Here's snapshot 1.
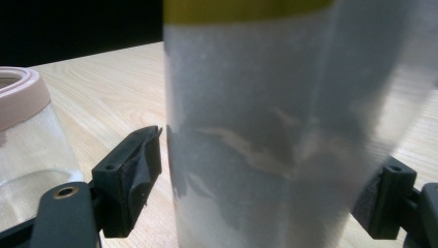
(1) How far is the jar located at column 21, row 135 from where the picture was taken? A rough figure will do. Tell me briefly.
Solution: 0.12 m from the camera.
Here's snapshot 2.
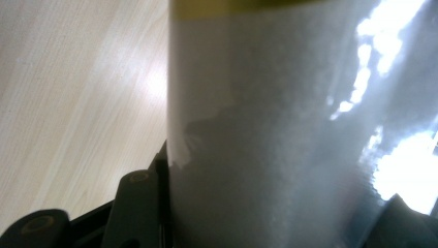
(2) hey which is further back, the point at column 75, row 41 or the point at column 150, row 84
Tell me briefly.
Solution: Looks like the point at column 150, row 84.
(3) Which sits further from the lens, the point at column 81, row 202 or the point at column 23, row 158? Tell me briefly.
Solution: The point at column 81, row 202 is farther.
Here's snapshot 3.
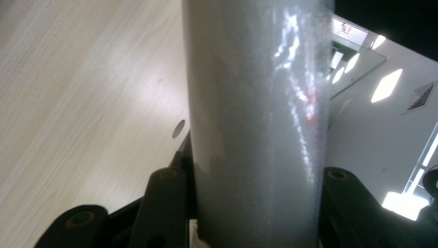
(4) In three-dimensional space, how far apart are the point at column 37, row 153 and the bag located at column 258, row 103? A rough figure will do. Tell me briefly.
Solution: I get 0.22 m.
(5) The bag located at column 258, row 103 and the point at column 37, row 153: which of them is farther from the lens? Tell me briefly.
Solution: The point at column 37, row 153 lies farther out.
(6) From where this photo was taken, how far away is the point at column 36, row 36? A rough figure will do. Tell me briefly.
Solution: Roughly 0.15 m.
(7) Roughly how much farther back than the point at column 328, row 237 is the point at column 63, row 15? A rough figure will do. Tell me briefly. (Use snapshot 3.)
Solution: 0.09 m.
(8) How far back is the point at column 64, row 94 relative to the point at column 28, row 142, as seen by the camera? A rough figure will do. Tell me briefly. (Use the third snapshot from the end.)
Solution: By about 0.23 m.
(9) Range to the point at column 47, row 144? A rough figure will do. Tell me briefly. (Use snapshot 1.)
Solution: It's 0.14 m away.
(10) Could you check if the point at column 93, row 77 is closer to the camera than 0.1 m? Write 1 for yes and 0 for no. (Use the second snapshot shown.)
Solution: 0
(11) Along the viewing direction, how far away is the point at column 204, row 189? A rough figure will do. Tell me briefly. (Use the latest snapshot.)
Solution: 0.07 m from the camera.
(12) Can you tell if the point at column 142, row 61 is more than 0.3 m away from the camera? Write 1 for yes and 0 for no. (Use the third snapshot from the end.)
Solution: 1
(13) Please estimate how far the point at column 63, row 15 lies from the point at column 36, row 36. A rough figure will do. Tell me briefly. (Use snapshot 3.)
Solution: Roughly 0.02 m.
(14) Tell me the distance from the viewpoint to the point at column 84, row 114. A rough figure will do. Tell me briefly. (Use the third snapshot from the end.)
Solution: Around 0.30 m.
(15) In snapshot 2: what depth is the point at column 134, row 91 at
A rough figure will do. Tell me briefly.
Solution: Roughly 0.26 m from the viewpoint.
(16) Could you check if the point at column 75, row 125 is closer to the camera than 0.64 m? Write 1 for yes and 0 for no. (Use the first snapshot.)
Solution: 1
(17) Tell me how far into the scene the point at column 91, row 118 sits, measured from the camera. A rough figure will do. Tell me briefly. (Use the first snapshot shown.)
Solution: Looks like 0.29 m.
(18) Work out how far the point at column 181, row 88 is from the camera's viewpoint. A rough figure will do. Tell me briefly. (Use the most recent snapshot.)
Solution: About 0.42 m from the camera.
